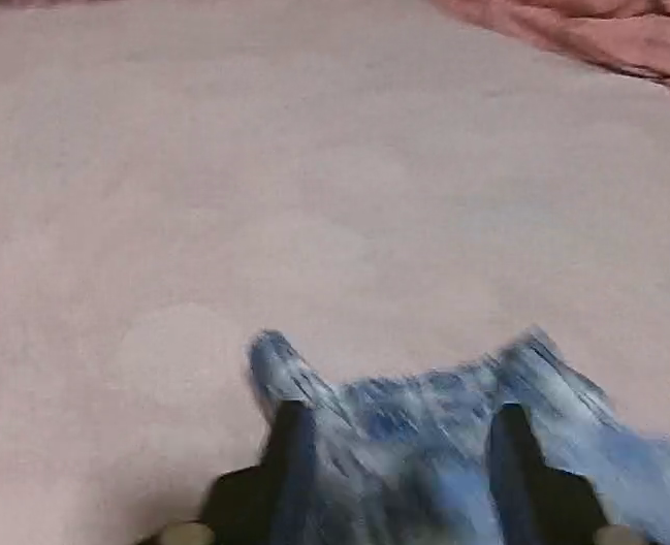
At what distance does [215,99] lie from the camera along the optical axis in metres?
0.533

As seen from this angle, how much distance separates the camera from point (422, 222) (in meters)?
0.422

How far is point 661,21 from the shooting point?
27.94 inches

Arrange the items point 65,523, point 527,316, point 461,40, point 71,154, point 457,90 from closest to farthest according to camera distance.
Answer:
point 65,523, point 527,316, point 71,154, point 457,90, point 461,40

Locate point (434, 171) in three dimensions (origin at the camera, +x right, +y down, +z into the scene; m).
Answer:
(0.075, -0.077, 0.476)

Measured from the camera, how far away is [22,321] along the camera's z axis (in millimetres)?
313

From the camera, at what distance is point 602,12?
755mm

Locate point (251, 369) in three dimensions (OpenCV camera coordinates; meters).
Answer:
(-0.041, 0.047, 0.306)

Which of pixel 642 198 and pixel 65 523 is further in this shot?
pixel 642 198

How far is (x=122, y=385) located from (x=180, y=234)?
0.406ft

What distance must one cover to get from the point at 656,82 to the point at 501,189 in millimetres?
417

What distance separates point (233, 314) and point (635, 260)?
10.95 inches

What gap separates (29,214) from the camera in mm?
385

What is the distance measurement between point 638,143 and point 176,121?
1.418 feet

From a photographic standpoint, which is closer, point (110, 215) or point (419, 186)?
point (110, 215)

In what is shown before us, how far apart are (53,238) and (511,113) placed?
0.424 m

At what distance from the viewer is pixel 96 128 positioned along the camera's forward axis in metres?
0.480

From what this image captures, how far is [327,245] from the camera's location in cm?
39.3

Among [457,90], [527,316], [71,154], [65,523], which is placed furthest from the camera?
[457,90]

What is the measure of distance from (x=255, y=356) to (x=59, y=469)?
11.0 cm

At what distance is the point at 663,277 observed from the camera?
0.403 metres

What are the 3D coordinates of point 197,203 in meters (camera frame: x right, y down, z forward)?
(-0.091, -0.045, 0.413)

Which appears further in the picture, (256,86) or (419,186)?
(256,86)
